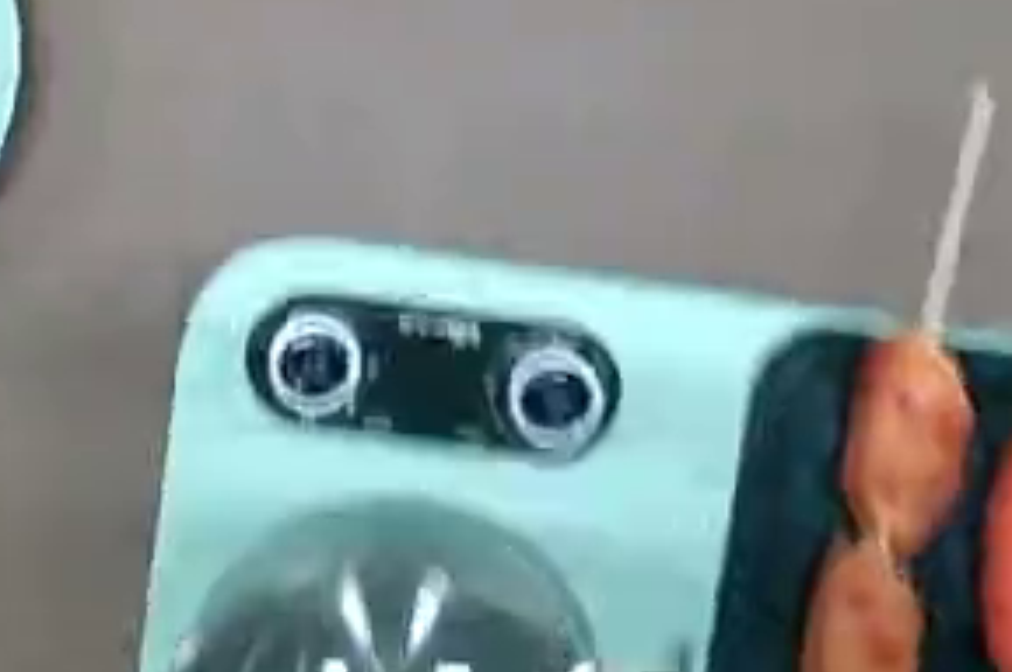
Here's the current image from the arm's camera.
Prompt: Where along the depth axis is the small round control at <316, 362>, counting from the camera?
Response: about 47.3 centimetres

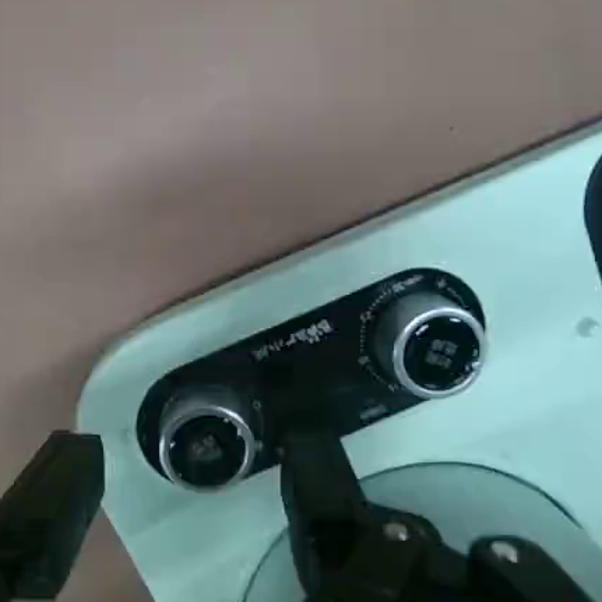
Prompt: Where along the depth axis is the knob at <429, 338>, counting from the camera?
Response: about 16.8 centimetres

